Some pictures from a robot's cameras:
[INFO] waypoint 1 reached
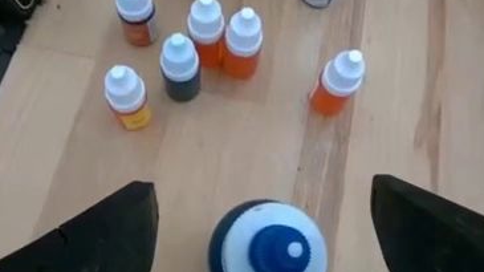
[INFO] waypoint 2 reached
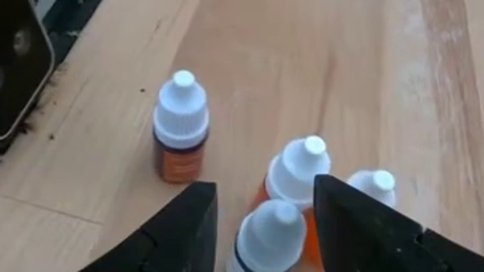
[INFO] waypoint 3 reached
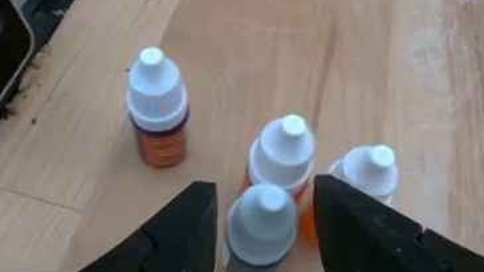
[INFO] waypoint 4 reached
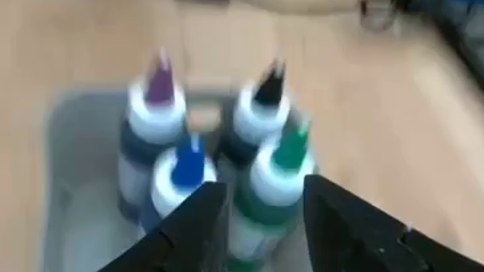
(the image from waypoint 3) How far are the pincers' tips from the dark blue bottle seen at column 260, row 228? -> 1.3 centimetres
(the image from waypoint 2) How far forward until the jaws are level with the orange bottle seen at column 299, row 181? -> 1.0 centimetres
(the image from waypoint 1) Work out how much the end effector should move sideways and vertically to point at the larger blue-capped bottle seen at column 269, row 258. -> 0.1 centimetres right, 1.4 centimetres down
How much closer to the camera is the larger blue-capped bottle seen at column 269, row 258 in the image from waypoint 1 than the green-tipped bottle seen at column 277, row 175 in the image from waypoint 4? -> 8.8 centimetres
